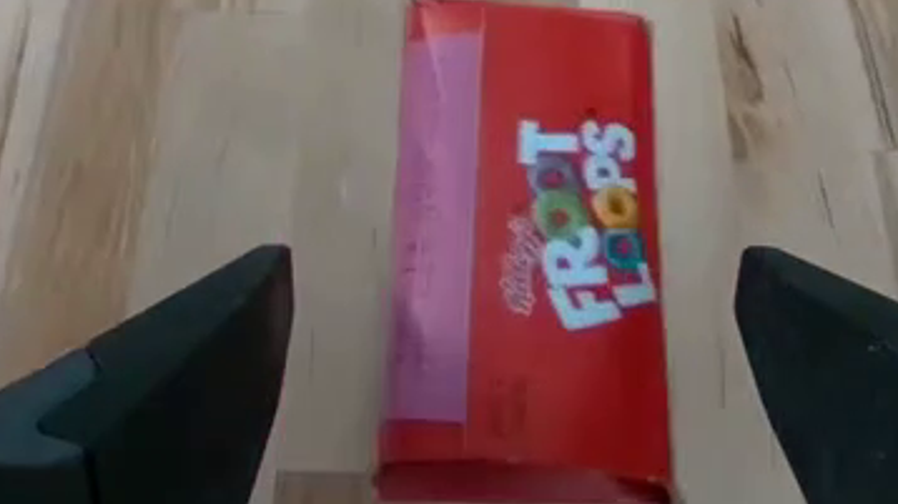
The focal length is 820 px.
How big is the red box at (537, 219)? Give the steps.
Actual size ≈ 7.0 cm
Edges: (522, 502), (549, 11)
Size in the image = √((549 − 522)² + (502 − 11)²) = 492 px
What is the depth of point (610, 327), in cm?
10.4
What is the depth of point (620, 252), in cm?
10.8
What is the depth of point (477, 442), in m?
0.098
